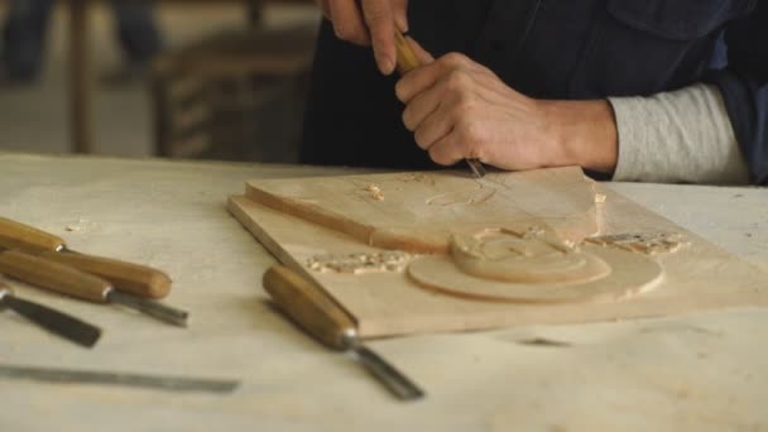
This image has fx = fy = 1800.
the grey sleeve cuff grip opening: 0.08 m.
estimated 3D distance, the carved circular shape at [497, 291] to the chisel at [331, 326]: 0.12 m.
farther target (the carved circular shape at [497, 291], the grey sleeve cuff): The grey sleeve cuff.
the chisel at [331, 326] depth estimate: 1.12 m.
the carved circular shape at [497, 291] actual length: 0.16 m.
